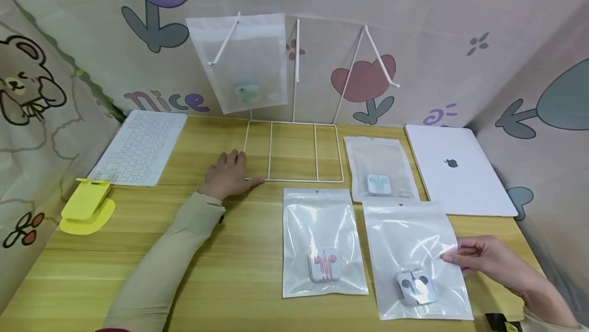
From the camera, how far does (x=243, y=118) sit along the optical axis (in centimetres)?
60.9

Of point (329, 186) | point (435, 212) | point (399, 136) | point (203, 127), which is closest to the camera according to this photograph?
point (435, 212)

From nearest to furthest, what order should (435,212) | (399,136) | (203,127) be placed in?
1. (435,212)
2. (203,127)
3. (399,136)

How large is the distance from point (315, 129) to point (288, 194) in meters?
0.24

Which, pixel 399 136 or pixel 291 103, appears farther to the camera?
pixel 399 136

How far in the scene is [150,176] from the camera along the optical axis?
486 millimetres

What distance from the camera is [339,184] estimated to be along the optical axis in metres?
0.53

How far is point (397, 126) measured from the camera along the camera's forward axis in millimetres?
652

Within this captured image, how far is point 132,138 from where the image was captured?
1.761ft

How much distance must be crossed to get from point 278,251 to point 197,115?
0.45 metres

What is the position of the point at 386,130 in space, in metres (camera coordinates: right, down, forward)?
(0.259, -0.117, 0.645)

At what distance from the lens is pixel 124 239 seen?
415 millimetres

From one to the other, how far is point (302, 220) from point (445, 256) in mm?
277

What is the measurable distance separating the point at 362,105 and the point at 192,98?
44.9 centimetres

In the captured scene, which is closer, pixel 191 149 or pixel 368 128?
pixel 191 149

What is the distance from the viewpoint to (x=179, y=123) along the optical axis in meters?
0.57

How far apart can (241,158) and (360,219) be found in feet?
1.03

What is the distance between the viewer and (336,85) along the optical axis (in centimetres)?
51.5

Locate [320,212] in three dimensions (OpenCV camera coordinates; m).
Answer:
(0.045, 0.115, 0.471)

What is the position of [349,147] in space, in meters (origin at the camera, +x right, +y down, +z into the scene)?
(0.135, -0.053, 0.581)

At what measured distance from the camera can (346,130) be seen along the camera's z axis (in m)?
0.63

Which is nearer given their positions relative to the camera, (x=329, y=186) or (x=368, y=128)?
(x=329, y=186)

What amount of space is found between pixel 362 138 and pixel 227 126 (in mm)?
384
